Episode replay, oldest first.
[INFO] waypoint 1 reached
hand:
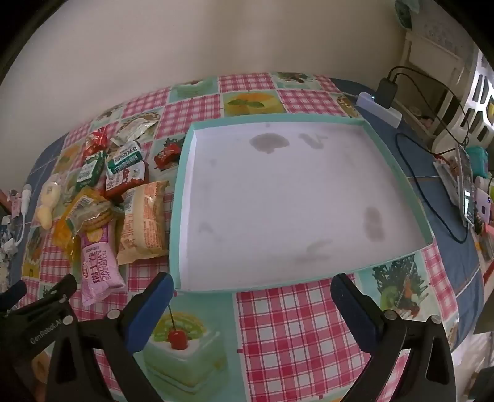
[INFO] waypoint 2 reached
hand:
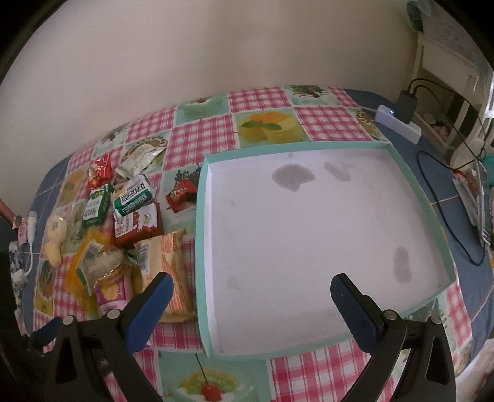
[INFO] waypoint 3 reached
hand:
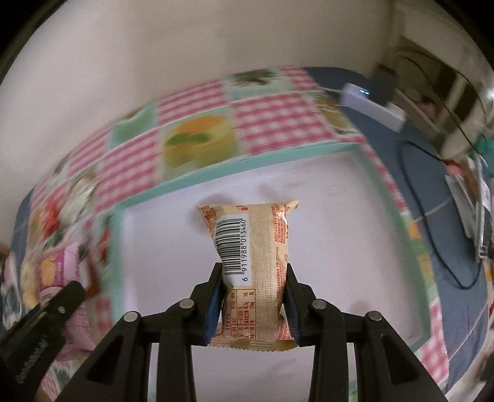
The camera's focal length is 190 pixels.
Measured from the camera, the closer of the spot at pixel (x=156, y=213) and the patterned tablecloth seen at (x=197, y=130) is the spot at pixel (x=156, y=213).
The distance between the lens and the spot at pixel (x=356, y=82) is 29.4cm.
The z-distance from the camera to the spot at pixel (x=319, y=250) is 16.8cm.
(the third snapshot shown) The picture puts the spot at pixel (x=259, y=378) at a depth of 12.5cm.
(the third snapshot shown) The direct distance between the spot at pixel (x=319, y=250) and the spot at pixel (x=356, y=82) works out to 39.3cm.
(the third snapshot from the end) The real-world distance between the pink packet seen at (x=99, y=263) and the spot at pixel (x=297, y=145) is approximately 29.2cm.
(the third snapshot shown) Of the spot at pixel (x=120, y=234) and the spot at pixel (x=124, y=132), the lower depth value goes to the spot at pixel (x=120, y=234).
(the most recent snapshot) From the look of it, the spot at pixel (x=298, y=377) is 12.1cm from the camera.
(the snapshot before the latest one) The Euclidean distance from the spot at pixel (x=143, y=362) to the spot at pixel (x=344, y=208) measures 29.5cm.
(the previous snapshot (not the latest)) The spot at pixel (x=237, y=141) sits 29.0cm from the camera.
